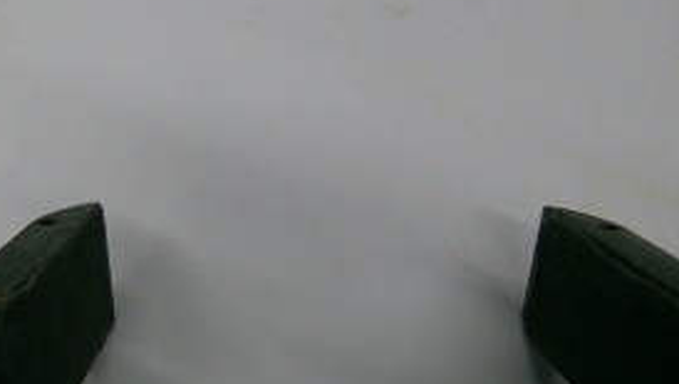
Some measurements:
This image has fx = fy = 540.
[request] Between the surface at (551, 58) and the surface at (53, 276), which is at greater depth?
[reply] The surface at (551, 58) is deeper.
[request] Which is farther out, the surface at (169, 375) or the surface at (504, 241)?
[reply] My answer is the surface at (504, 241).
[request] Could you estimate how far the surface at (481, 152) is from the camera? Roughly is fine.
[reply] Close to 14 centimeters.
